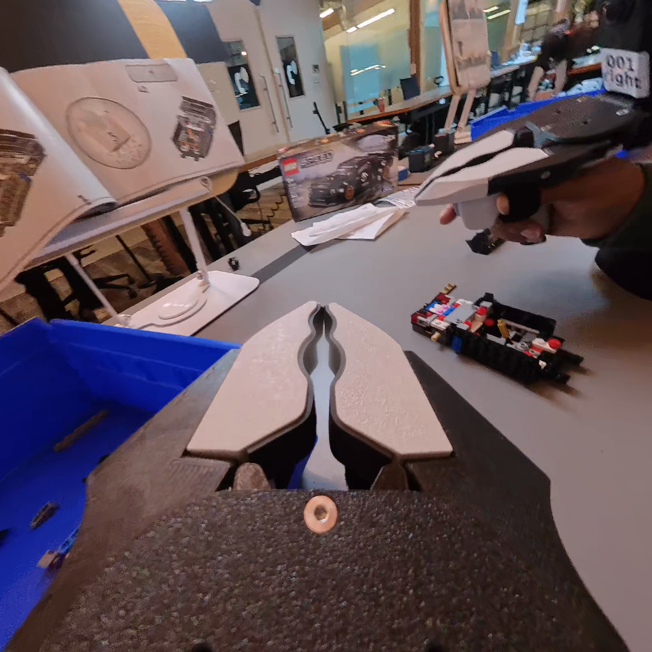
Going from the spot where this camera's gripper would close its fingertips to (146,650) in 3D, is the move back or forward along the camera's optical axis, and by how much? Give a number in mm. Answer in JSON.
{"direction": "back", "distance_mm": 108}

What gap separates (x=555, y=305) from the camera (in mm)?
268

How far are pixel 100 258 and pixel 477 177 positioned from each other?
4.67m

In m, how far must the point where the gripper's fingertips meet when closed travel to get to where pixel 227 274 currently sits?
0.41

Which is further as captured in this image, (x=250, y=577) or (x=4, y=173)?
(x=4, y=173)

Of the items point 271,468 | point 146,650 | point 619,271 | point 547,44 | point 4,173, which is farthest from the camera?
point 547,44

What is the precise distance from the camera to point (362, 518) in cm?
4.9

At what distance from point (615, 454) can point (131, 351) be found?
0.34 metres

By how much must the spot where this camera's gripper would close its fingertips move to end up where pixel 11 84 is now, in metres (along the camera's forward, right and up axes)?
(0.098, -0.277, 0.203)

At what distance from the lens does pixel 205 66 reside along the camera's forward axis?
3.87 meters

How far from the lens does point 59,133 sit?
0.27 metres

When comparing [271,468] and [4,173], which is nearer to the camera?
[271,468]

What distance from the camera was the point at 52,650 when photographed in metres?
0.04

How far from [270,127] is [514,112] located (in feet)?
17.37

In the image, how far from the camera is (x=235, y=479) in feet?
0.19

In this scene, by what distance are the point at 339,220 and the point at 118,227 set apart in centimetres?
36.8

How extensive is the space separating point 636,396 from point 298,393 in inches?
9.71

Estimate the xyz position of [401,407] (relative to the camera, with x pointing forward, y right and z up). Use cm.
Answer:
(7.5, 2.1, -2.2)

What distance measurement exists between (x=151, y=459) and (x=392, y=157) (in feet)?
2.33

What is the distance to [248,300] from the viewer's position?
0.41 m

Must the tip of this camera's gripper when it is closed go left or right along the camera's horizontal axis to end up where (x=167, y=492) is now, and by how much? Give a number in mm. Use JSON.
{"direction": "left", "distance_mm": 31}

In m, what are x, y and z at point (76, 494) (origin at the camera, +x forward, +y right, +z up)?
(0.220, -0.201, -0.135)

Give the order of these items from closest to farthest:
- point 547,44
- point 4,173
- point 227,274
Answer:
point 4,173
point 227,274
point 547,44

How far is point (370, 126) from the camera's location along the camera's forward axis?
1.904 ft

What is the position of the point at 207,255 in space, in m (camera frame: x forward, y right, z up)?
(2.850, -1.237, 0.734)

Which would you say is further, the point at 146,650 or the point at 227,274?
the point at 227,274

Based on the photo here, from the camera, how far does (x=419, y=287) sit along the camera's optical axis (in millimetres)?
344
